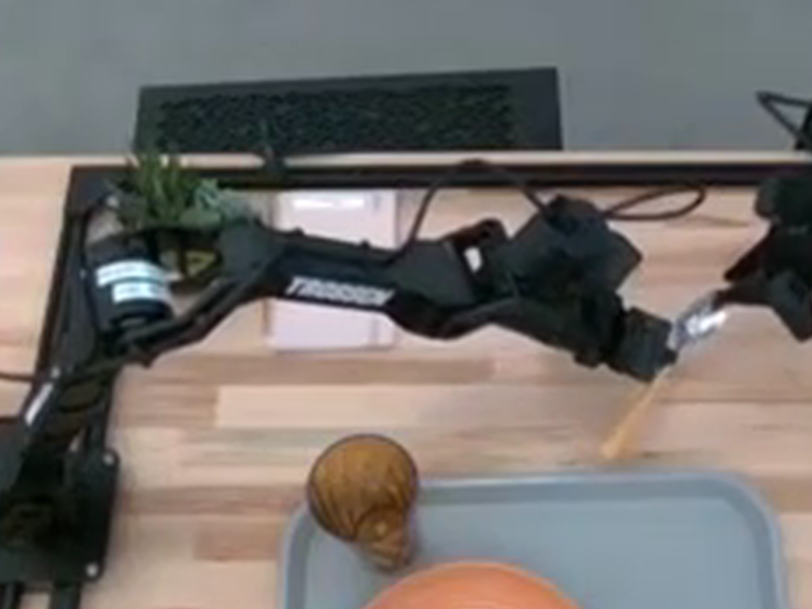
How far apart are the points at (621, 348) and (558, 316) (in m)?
0.060
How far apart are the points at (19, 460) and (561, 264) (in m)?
0.457
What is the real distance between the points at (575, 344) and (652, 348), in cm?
8.2
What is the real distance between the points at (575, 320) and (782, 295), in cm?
17.5
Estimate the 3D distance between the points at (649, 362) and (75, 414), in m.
0.452
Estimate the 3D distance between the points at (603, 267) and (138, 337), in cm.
40.0
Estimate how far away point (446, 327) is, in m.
0.888
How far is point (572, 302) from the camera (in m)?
0.958
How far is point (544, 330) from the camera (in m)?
0.957
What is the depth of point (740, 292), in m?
1.022
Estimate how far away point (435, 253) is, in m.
0.889
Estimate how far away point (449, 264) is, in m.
0.892
